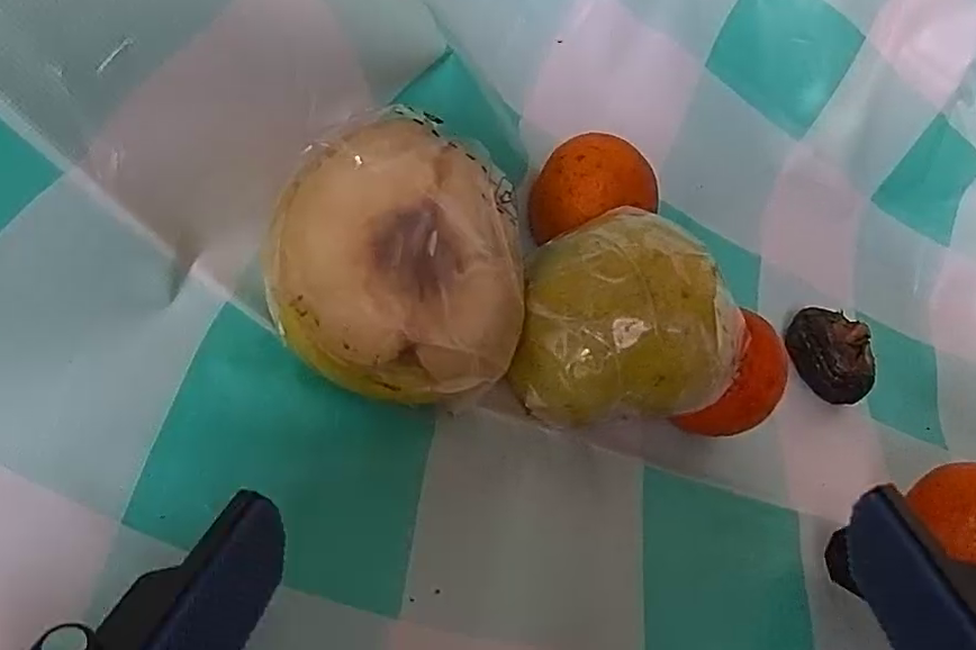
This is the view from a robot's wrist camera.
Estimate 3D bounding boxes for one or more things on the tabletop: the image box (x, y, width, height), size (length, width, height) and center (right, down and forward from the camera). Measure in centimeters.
plastic-wrapped green pomelo: [263, 108, 260, 296], [5.6, 5.1, 4.3], [-2.1, -0.9, 14.9] cm

